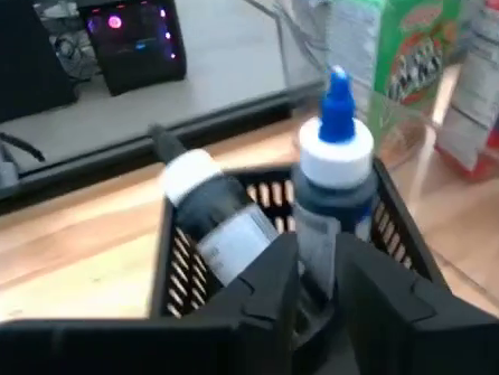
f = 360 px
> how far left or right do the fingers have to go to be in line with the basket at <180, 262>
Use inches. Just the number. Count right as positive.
-2.3
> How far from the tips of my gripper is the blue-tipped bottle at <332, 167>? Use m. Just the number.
0.037
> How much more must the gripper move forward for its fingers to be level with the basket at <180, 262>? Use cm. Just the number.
4.8
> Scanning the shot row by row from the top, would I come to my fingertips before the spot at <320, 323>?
yes
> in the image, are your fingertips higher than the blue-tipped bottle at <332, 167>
no
